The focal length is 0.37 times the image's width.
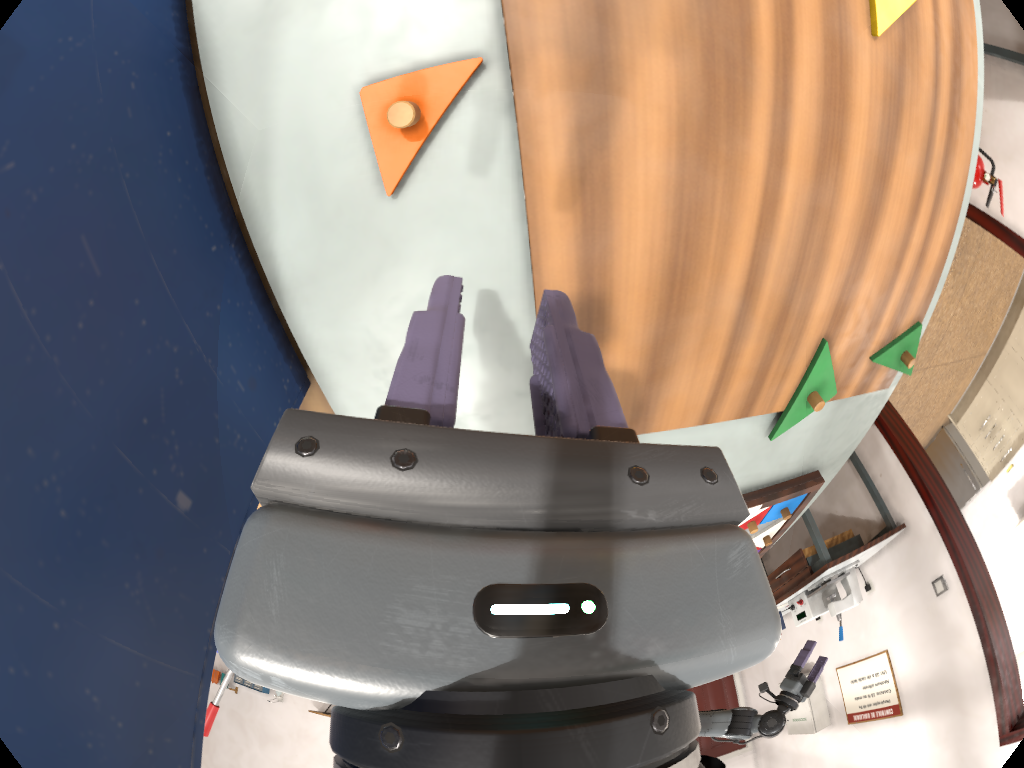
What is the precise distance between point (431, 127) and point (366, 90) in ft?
0.119

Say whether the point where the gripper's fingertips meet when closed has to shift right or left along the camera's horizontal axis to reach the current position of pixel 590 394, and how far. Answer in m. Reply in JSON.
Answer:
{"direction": "right", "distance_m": 0.026}

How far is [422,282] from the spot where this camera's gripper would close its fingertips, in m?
0.068

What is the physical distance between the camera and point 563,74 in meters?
0.121

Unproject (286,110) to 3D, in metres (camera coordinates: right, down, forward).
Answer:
(-0.109, -0.132, 0.124)

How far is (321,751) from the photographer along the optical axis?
2.083 m

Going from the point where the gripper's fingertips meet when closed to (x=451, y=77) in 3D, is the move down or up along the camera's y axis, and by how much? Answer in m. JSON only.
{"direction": "up", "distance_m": 0.102}

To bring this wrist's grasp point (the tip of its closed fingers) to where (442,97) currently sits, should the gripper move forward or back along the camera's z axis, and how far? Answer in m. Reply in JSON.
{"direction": "back", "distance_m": 0.023}

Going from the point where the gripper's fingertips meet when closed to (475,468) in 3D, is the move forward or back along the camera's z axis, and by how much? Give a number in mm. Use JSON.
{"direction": "back", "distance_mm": 88}

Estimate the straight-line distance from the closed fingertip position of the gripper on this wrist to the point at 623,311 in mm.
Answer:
87

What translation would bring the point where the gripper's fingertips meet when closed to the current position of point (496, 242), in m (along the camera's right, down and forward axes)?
(-0.002, -0.043, 0.032)

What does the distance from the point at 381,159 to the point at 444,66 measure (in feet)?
0.170

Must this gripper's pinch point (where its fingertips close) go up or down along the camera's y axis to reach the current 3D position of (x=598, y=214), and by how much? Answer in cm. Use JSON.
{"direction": "up", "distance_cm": 5.3}

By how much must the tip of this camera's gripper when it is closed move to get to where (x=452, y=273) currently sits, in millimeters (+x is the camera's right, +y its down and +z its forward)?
(-26, -30, 42)

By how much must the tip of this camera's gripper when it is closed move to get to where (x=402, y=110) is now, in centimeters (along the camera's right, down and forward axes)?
(-3.9, -8.2, -3.1)

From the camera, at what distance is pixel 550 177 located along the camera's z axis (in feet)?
0.504

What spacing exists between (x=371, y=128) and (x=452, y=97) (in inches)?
1.54

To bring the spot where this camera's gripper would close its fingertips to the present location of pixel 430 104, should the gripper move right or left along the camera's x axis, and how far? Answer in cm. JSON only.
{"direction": "left", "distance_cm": 3.0}

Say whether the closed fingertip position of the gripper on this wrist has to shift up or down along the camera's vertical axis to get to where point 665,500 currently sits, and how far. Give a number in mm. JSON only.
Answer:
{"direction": "down", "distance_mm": 51}

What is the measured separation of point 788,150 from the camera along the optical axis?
13.4 centimetres
